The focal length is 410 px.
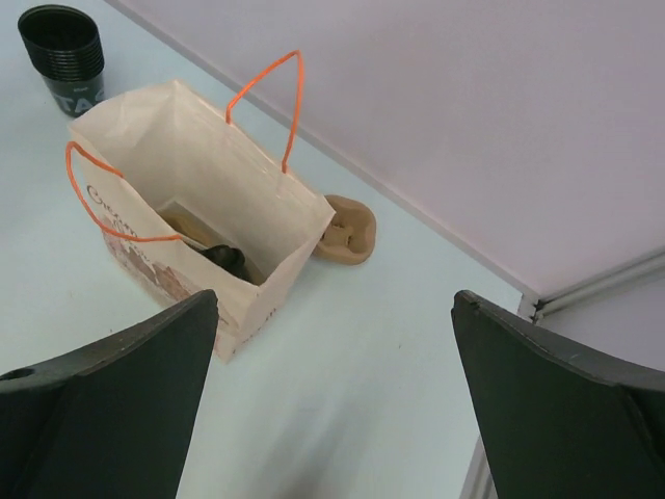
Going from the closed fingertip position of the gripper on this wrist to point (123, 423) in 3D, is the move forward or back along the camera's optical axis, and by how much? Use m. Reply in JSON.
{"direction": "back", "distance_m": 0.064}

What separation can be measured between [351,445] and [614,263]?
509 mm

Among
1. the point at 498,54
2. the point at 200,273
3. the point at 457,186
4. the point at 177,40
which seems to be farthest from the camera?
the point at 177,40

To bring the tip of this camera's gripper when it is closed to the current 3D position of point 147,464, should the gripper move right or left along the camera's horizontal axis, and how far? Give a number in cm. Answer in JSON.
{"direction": "left", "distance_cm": 4.4}

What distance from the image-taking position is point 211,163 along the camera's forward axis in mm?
460

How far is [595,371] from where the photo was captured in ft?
0.247

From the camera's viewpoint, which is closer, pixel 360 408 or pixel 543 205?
pixel 360 408

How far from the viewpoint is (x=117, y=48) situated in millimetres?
712

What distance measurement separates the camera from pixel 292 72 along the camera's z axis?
2.281 ft

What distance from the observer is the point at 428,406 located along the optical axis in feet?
2.002

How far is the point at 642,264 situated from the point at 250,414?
0.622 meters

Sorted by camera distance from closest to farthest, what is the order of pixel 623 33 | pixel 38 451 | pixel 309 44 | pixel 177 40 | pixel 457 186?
1. pixel 38 451
2. pixel 623 33
3. pixel 309 44
4. pixel 457 186
5. pixel 177 40

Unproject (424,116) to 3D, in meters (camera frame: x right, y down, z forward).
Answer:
(0.137, -0.212, 0.635)

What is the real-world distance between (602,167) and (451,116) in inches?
8.67

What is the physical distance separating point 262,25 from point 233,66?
0.119m

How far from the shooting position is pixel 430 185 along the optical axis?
2.391 feet

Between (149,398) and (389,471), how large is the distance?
1.768 ft

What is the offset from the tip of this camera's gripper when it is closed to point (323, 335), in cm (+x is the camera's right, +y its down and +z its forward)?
(-1.9, 10.7, 45.6)

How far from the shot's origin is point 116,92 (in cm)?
67.0

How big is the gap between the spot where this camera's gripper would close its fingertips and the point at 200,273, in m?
0.230

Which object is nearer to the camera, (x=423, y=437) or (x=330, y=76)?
(x=423, y=437)

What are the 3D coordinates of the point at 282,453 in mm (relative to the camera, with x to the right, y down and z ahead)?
(-71, 259, 519)

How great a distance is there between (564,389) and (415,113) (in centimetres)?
61.8

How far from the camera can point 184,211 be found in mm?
571

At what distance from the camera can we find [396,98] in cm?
63.6

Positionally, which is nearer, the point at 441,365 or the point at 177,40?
the point at 441,365

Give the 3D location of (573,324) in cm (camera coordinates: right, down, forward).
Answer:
(41.3, 12.7, 70.5)
